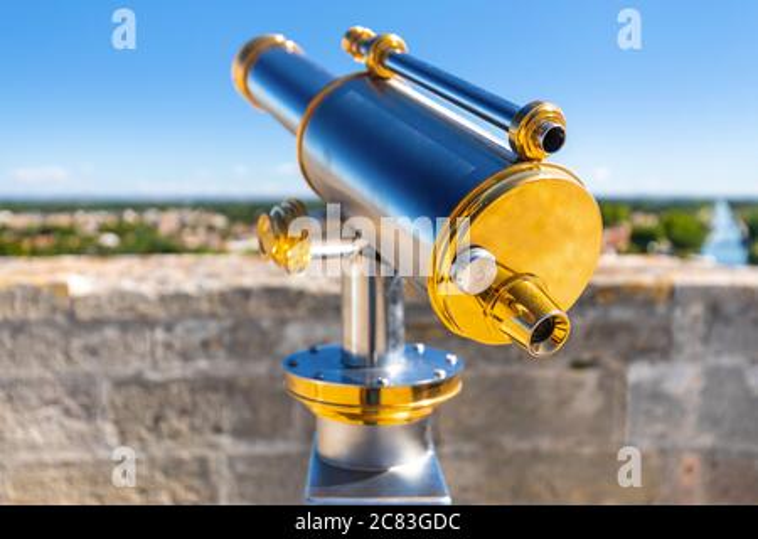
Of the telescope base plate at column 378, row 484 and the brass housing at column 521, row 256, nearest the camera position is the brass housing.
The scene depth at the polished chrome barrel at column 437, row 182 is 48.1in.
The brass eyepiece at column 529, row 315 is roughly 2.2in across.
